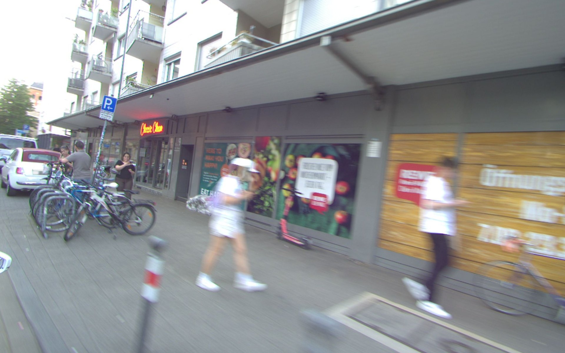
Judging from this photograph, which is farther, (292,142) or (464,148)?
(292,142)

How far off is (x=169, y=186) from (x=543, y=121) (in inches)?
465

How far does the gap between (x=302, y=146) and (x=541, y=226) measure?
4.64 m

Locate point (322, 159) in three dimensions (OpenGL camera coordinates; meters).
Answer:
(0.89, 0.55, -6.75)

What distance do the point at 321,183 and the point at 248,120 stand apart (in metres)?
3.38

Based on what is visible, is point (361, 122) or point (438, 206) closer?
point (438, 206)

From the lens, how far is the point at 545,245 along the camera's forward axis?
4022mm

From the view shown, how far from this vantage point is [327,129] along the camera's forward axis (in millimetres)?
6652

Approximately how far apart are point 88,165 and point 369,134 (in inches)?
256

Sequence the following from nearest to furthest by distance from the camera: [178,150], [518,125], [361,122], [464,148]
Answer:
[518,125] < [464,148] < [361,122] < [178,150]

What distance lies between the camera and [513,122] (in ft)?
14.2

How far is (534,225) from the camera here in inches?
161

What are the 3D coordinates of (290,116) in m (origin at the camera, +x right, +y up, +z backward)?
(0.18, 1.70, -7.54)

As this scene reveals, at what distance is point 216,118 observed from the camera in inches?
398

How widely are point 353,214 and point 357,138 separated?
1.56 meters

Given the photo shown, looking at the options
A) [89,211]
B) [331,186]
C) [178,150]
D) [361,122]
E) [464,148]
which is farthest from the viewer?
[178,150]

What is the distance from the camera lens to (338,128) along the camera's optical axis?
643cm

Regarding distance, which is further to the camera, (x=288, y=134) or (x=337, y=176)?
(x=288, y=134)

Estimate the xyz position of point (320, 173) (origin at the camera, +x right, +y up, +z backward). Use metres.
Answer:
(0.86, 0.26, -6.76)

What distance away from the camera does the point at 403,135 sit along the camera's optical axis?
5.47 metres

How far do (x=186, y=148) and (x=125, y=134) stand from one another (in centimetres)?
721

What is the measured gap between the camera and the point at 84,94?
23637mm

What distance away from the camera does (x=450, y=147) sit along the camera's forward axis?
4.90 meters
